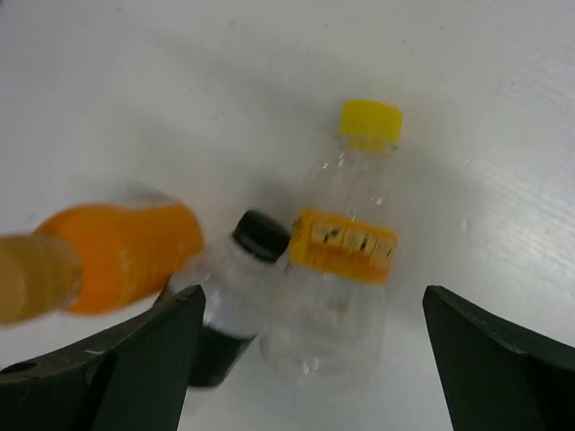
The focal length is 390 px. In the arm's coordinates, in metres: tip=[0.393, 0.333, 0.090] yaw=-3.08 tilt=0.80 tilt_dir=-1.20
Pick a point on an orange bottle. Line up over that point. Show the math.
Orange bottle: pixel (96, 258)
Where the gripper would land: (336, 276)
Offset right in the picture ≈ -0.114 m
Offset up in the picture ≈ 0.009 m
Picture right, in the arm's axes = (cos(yaw), sin(yaw)) = (cos(-3.08), sin(-3.08)) = (-0.998, -0.062)
Picture up, in the arm's axes = (-sin(yaw), cos(yaw)) = (0.062, -0.998)
Move = offset right × picture right + offset up × picture up = -0.114 × (-0.998, -0.062) + 0.009 × (0.062, -0.998) = (0.114, -0.002) m
New position = tip + move = (0.393, 0.333) + (0.114, -0.002) = (0.507, 0.331) m
Distance to move = √(0.114² + (-0.002)²) = 0.114 m
Already lined up (within 0.02 m)? 0.114 ≥ 0.02, so no
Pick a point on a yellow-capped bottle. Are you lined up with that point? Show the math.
Yellow-capped bottle: pixel (323, 341)
Where the gripper would land: (336, 276)
Offset right in the picture ≈ -0.009 m
Offset up in the picture ≈ -0.037 m
Picture right, in the arm's axes = (cos(yaw), sin(yaw)) = (cos(-3.08), sin(-3.08)) = (-0.998, -0.062)
Picture up, in the arm's axes = (-sin(yaw), cos(yaw)) = (0.062, -0.998)
Move = offset right × picture right + offset up × picture up = -0.009 × (-0.998, -0.062) + (-0.037) × (0.062, -0.998) = (0.007, 0.037) m
New position = tip + move = (0.393, 0.333) + (0.007, 0.037) = (0.400, 0.370) m
Distance to move = √(0.007² + 0.037²) = 0.038 m
Lined up (within 0.02 m)? 0.038 ≥ 0.02, so no
